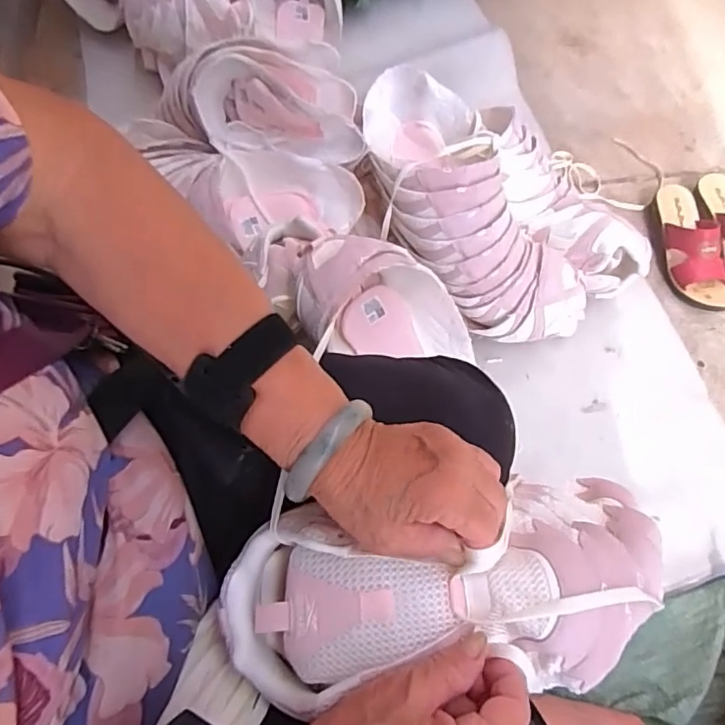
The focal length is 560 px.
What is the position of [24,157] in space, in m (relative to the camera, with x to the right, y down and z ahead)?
(-0.140, -0.085, 0.244)

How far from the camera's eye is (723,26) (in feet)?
3.620

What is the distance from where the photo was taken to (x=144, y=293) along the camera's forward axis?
0.283m

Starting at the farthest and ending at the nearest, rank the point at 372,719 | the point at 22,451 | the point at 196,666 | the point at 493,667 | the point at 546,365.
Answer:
the point at 546,365 → the point at 196,666 → the point at 493,667 → the point at 372,719 → the point at 22,451

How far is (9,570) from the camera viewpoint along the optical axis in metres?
0.218

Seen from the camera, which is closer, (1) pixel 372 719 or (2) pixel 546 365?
(1) pixel 372 719

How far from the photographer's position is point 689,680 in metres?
0.644

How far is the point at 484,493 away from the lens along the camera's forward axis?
0.296 metres

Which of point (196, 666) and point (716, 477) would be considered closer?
point (196, 666)

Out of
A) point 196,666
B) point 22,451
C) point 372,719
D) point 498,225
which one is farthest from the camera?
point 498,225

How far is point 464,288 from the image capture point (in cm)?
76.5

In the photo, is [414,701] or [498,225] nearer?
[414,701]

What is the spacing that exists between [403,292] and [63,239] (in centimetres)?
39.4

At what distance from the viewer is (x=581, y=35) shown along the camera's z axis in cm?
112.2

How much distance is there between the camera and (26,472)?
0.754 feet

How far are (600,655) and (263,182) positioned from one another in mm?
669

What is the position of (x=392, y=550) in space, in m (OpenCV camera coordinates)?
(0.017, 0.101, 0.295)

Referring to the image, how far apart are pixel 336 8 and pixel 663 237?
0.701m

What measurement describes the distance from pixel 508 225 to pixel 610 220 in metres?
0.154

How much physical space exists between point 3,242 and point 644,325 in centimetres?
85.4

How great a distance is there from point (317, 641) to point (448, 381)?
0.611 feet

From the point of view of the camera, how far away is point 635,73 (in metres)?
1.070

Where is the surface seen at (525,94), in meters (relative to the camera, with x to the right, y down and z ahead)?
(0.314, -0.510, 1.073)
